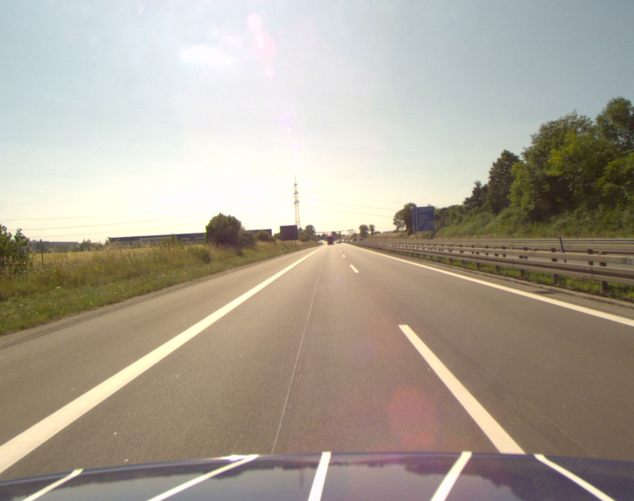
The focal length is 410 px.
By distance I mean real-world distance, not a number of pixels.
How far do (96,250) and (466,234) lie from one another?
6224cm

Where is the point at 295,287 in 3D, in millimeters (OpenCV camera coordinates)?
(-742, 1315, 14663)

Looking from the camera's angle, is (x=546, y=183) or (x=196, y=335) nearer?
(x=196, y=335)

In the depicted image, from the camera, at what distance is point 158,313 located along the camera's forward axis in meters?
10.2

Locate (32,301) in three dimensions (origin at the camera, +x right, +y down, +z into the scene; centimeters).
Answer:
(-783, 142, 1169)

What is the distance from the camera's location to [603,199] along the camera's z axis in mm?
38618

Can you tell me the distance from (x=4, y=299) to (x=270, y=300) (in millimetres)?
6847

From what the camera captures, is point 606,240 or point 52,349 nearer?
point 52,349

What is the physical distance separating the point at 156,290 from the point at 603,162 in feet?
151

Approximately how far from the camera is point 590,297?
30.8ft

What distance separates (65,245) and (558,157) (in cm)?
4394

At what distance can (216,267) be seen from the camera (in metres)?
27.4

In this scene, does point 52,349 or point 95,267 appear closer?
point 52,349

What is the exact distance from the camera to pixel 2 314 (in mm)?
10234

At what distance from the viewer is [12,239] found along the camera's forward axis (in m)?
13.3

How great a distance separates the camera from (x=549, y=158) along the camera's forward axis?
45.8 meters

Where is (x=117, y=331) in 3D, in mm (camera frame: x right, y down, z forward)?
(-3885, 1590, 8220)

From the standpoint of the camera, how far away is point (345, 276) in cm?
1785

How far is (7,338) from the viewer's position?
27.7 feet

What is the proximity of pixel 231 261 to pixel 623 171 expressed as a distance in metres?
34.0

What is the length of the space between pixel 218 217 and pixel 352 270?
2303cm

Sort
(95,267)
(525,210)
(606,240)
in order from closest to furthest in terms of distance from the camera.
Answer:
1. (95,267)
2. (606,240)
3. (525,210)

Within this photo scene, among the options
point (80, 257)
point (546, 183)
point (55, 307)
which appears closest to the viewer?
point (55, 307)
